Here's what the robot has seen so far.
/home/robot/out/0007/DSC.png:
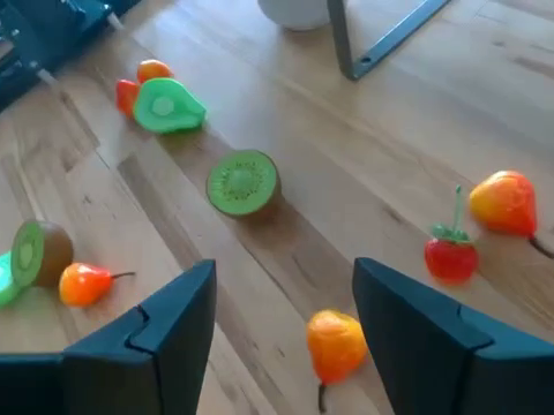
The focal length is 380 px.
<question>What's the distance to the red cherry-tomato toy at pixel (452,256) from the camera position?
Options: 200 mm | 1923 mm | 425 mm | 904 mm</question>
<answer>200 mm</answer>
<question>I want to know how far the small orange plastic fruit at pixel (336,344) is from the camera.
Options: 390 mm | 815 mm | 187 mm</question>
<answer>187 mm</answer>
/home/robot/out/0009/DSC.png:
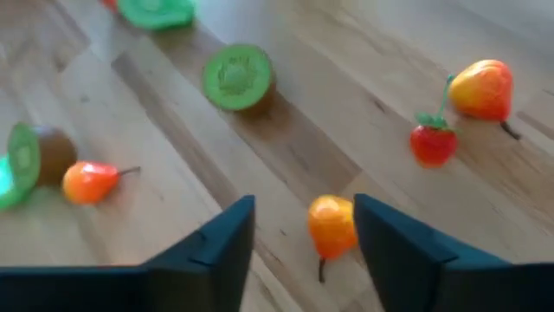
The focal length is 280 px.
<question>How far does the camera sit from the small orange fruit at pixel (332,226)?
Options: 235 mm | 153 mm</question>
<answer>153 mm</answer>
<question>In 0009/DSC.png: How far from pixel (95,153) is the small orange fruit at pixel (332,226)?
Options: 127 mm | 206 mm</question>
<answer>206 mm</answer>
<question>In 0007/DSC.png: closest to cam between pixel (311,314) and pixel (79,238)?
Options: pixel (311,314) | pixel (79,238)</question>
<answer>pixel (311,314)</answer>
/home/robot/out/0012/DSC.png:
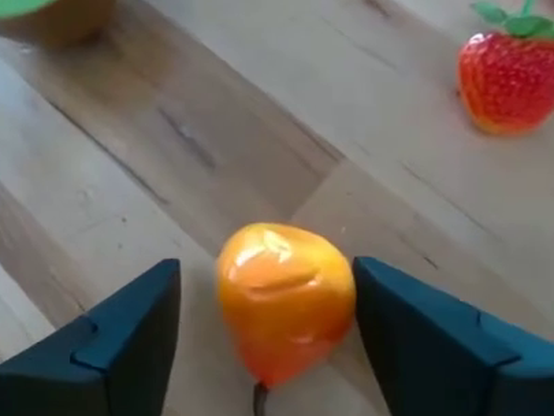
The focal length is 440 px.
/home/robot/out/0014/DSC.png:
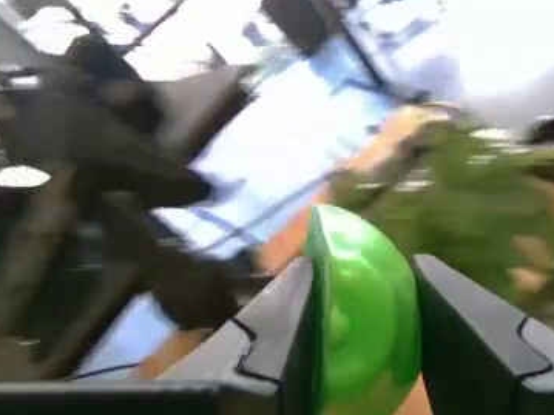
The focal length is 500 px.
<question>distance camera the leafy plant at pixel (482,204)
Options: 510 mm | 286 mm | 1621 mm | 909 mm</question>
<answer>286 mm</answer>
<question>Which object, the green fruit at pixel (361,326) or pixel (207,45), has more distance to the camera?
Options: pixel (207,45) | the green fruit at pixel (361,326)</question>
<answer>pixel (207,45)</answer>
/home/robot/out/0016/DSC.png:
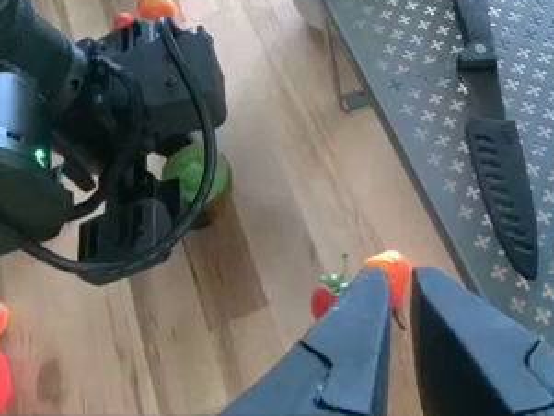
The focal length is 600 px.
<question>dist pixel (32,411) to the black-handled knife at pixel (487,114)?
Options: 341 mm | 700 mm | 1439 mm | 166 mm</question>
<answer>341 mm</answer>
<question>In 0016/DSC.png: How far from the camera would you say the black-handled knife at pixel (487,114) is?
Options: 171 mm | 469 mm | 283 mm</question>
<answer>283 mm</answer>
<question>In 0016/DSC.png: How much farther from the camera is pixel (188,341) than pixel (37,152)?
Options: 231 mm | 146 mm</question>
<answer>146 mm</answer>
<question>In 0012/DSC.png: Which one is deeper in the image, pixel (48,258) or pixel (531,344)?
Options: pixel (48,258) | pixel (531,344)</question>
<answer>pixel (48,258)</answer>
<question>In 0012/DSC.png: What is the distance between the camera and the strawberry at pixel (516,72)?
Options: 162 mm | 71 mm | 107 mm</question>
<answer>107 mm</answer>
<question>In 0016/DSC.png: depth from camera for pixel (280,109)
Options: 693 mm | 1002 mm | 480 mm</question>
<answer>480 mm</answer>
